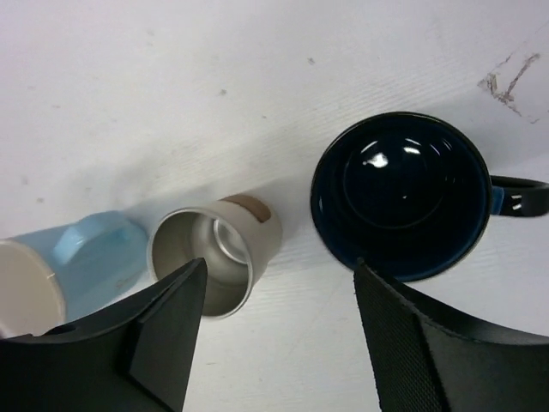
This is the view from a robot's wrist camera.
1. you're the gripper. is the dark blue mug near (405, 193) less than 21 cm from your fingertips?
yes
2. In the direction the gripper is pointing, how far off is the light blue mug near (63, 272)? Answer in a sentence.
The light blue mug near (63, 272) lies ahead of the gripper tips, along the gripper axis, by 3.2 cm.
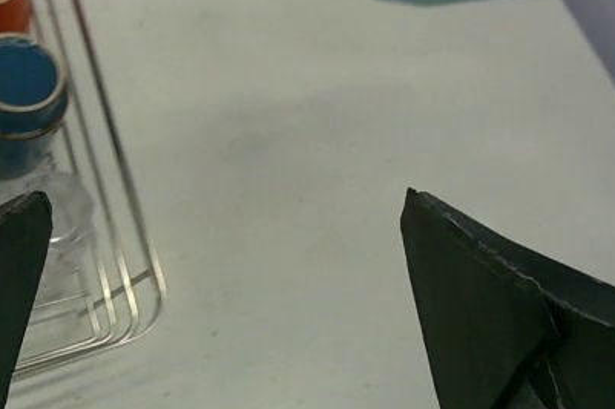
3. you're the gripper. is the blue mug less than 40 cm from your fingertips?
yes
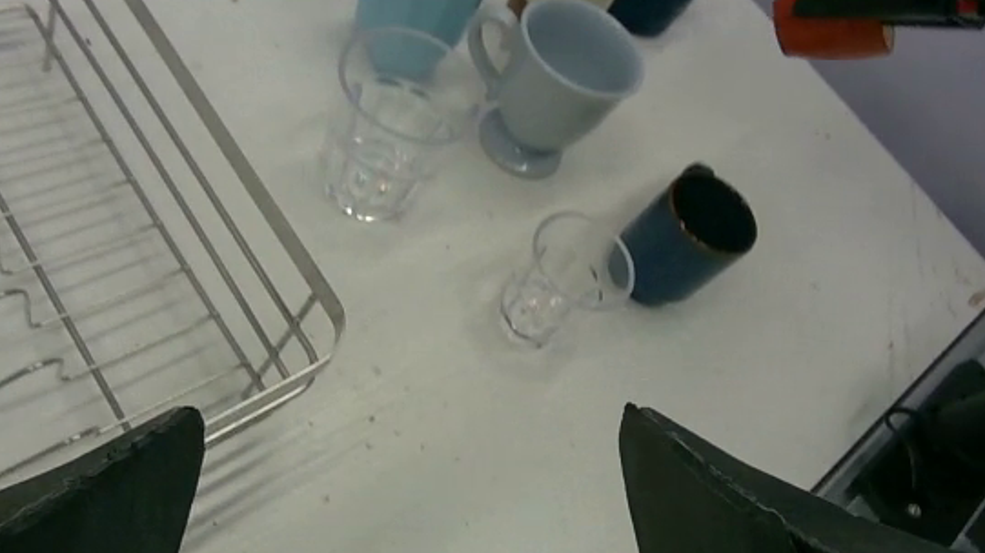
4. you're the gripper. is the grey-blue cup near (574, 62) less than 20 cm from your fingertips?
no
